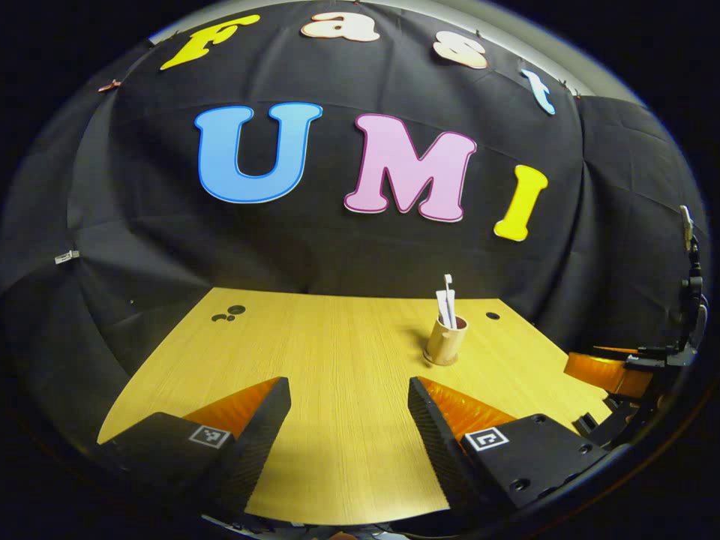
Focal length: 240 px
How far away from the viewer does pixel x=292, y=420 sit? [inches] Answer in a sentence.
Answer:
The camera sees pixel x=292, y=420 at a depth of 11.8 in.
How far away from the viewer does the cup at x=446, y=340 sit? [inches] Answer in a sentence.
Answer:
The camera sees the cup at x=446, y=340 at a depth of 17.5 in.
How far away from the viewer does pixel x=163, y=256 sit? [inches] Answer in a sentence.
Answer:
The camera sees pixel x=163, y=256 at a depth of 19.6 in.
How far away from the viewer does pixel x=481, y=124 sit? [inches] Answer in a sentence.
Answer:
The camera sees pixel x=481, y=124 at a depth of 18.8 in.
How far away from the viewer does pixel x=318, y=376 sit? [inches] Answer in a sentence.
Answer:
The camera sees pixel x=318, y=376 at a depth of 16.3 in.
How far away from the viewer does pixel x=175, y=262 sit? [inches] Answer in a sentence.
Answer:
The camera sees pixel x=175, y=262 at a depth of 21.1 in.
